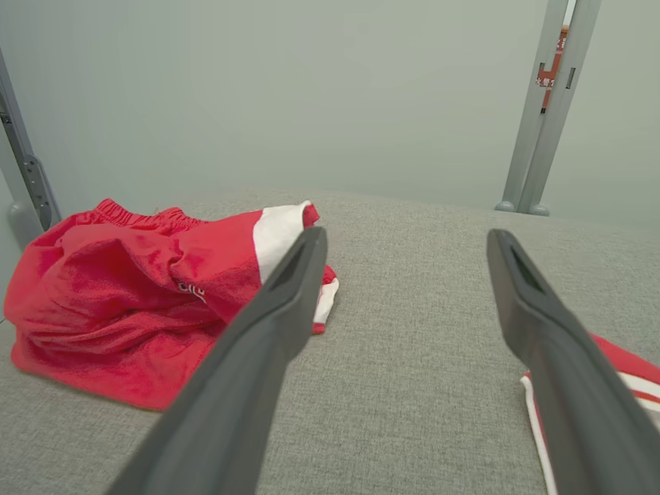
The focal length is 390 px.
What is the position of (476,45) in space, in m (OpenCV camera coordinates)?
(0.237, -0.330, 0.583)

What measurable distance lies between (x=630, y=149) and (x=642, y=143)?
0.021 meters

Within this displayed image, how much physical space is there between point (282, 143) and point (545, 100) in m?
0.484

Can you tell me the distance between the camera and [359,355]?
9.77 inches

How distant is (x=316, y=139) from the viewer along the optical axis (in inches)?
28.78

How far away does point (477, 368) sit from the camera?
23.4 centimetres

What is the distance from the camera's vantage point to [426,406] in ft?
0.714

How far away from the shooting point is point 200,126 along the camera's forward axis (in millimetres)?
769

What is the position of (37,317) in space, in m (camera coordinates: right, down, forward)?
(-0.152, 0.036, 0.228)

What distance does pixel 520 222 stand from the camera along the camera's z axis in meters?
0.395

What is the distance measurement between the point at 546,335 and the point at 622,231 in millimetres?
424

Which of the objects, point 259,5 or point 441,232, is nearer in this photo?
point 441,232

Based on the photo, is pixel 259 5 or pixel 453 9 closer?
pixel 453 9

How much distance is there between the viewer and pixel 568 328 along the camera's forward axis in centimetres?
6.8

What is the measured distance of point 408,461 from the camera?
196mm

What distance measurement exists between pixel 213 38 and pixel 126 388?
62.5 cm

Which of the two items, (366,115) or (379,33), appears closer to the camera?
(379,33)
